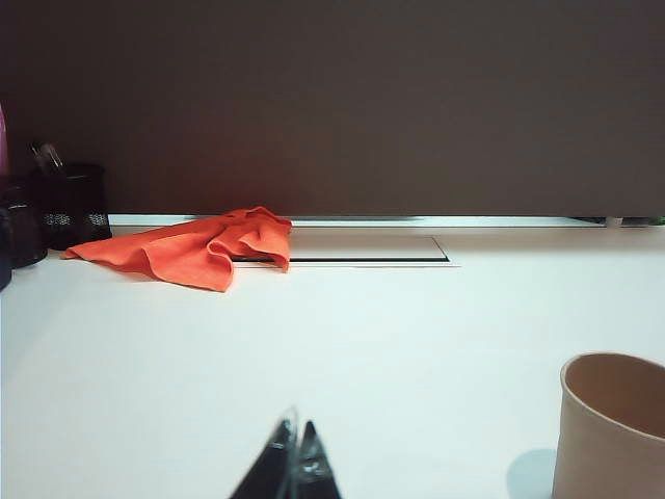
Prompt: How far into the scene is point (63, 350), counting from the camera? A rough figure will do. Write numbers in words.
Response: Forty-two centimetres.

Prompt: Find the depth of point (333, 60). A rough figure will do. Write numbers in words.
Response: Sixty-four centimetres.

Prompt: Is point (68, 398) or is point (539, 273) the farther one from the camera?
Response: Point (539, 273).

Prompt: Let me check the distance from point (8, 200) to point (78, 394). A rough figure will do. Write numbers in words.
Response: Thirty-one centimetres.

